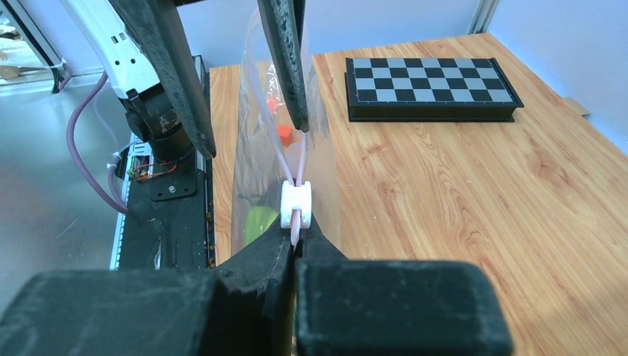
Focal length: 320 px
- Point (609,219) to point (152,44), how far in inches? A rough figure will do.
= 25
- Can you tell if point (149,28) is more than 2 inches away from the camera?
= yep
- What's the camera's distance to point (152,44) in inches? A rough figure will do.
= 4
